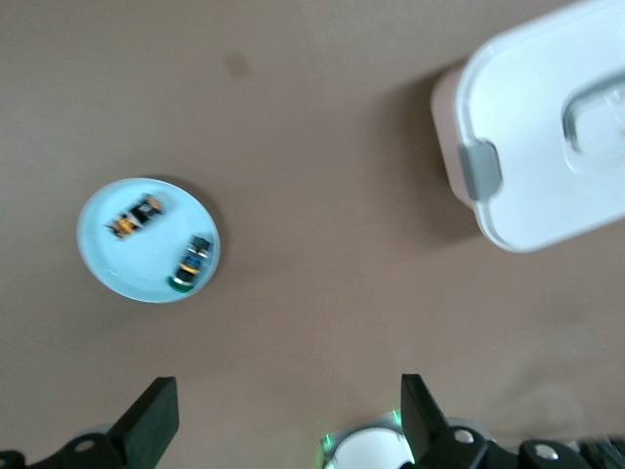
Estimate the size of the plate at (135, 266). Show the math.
Real size ≈ 19.5 cm
Opposite edges: (83, 208), (213, 273)
Size in pixels = sqrt((213 - 83)^2 + (273 - 208)^2) = 145 px
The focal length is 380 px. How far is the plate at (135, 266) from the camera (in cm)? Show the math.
Distance = focal length * real size / size in pixels = 380 * 19.5 / 145 = 51.1 cm
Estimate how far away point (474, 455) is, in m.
0.095
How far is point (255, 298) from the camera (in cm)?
59.5
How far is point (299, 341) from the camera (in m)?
0.630
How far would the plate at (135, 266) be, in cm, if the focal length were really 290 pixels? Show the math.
Distance = focal length * real size / size in pixels = 290 * 19.5 / 145 = 39.0 cm
